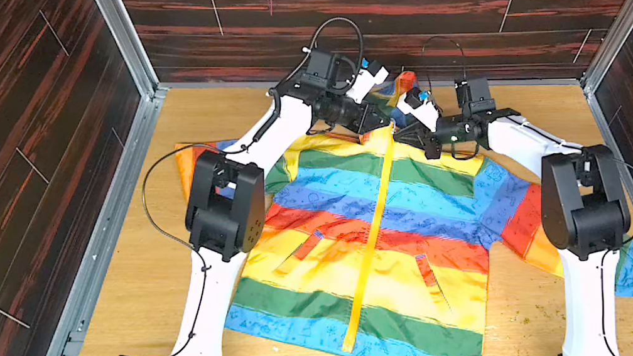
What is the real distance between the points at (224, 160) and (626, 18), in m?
0.974
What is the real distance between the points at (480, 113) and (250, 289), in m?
0.542
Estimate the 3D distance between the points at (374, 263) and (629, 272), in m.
0.492
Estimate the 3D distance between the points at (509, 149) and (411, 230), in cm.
31.5
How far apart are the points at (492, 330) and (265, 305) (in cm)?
41.9
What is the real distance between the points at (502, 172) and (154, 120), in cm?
86.2
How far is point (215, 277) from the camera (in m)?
0.625
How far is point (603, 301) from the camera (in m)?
0.619
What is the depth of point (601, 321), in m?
0.625
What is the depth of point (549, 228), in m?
0.628
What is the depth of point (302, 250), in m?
0.935
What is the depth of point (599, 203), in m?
0.604
